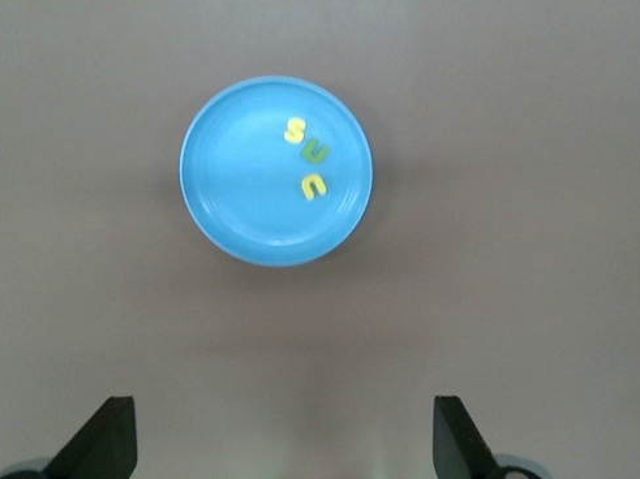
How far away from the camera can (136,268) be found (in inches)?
22.29

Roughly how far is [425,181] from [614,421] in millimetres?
418

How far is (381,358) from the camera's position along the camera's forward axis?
24.26 inches

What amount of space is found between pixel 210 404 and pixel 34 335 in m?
0.222

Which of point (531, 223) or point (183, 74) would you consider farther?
point (531, 223)

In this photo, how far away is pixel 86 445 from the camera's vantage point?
0.123m

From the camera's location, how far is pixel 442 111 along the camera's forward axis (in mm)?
521

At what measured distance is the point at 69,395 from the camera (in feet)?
2.029

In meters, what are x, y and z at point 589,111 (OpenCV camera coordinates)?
(0.285, -0.136, 0.526)

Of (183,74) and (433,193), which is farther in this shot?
(433,193)

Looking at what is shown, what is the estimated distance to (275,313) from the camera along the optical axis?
1.936 feet

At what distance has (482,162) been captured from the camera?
54.0 centimetres

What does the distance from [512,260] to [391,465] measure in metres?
0.314

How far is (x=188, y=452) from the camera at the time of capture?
654 mm

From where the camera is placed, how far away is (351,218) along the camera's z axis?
53.4 centimetres

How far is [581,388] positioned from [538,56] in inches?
16.29

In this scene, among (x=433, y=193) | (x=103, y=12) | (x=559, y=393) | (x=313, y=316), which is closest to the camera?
(x=103, y=12)

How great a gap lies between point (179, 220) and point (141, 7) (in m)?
0.218

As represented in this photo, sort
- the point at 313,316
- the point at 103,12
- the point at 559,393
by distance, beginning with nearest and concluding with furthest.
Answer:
the point at 103,12 < the point at 313,316 < the point at 559,393

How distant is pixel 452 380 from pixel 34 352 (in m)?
0.504

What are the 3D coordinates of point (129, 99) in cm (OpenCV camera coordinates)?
(-19.3, -14.3, 50.5)

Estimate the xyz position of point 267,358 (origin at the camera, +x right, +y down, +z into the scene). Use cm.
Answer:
(-6.2, 14.2, 61.0)
